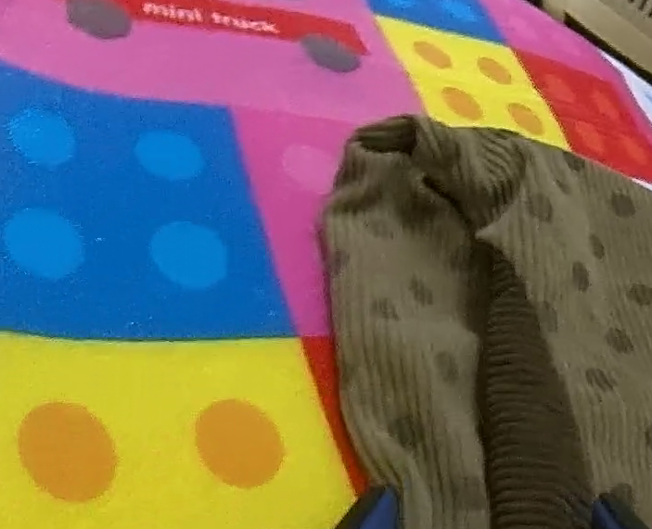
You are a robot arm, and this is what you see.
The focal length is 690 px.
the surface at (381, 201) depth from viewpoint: 8 inches
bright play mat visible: Yes
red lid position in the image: No red lid in view
